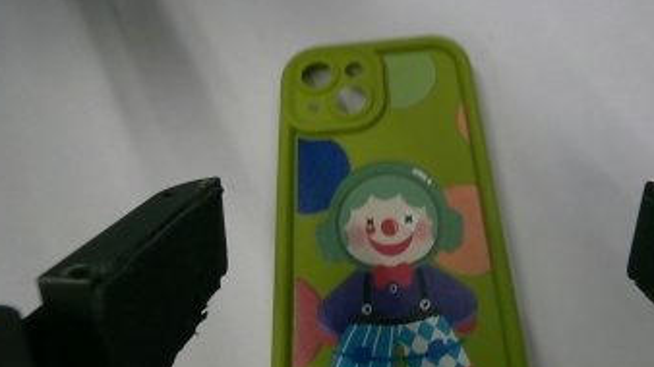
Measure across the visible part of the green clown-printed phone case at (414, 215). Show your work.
True size ≈ 7.5 cm
Edges: (277, 215), (498, 215)
Size in the image = 498 − 277 = 221 px
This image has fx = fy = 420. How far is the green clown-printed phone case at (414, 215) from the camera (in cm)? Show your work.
Depth = focal length × true size ÷ size in the image = 420 × 7.5 ÷ 221 = 14.3 cm
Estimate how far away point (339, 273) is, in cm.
13.7
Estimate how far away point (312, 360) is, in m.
0.127
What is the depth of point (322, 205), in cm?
14.7
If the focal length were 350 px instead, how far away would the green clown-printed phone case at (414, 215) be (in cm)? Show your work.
Depth = focal length × true size ÷ size in the image = 350 × 7.5 ÷ 221 = 11.9 cm
